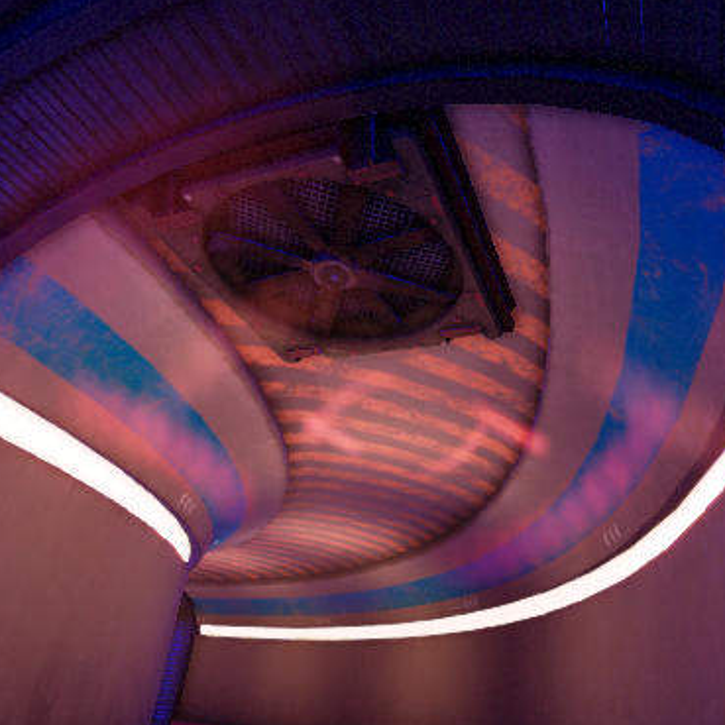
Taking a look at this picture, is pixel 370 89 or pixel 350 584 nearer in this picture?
pixel 370 89

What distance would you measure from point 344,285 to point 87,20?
18.5 ft

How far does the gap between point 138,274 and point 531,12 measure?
9.06m

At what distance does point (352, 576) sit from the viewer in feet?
125

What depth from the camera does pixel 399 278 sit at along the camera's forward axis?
1324 cm

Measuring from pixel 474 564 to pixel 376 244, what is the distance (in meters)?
21.1

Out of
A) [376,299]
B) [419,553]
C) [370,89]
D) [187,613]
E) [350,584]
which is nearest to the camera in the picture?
[370,89]

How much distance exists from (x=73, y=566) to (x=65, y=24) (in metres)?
11.6

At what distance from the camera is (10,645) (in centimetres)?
1336

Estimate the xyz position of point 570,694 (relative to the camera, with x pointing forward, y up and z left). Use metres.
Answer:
(20.28, -11.60, -7.28)

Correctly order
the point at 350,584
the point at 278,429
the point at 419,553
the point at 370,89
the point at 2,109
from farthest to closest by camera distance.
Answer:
1. the point at 350,584
2. the point at 419,553
3. the point at 278,429
4. the point at 2,109
5. the point at 370,89

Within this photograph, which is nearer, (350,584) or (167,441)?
(167,441)

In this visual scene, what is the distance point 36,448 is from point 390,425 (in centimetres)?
1028

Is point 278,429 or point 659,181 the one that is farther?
point 278,429

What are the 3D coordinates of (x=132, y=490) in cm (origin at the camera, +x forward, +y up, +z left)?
(1830, -376, 654)

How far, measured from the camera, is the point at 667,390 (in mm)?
12027

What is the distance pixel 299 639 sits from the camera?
44434 mm

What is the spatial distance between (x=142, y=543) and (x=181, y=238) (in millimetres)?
10245

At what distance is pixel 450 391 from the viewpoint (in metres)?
18.1

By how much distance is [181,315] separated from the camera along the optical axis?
578 inches

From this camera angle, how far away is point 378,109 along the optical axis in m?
9.50

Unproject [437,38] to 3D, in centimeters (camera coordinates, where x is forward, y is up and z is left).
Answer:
(850, 408, -100)

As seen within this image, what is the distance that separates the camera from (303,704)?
41.3 metres
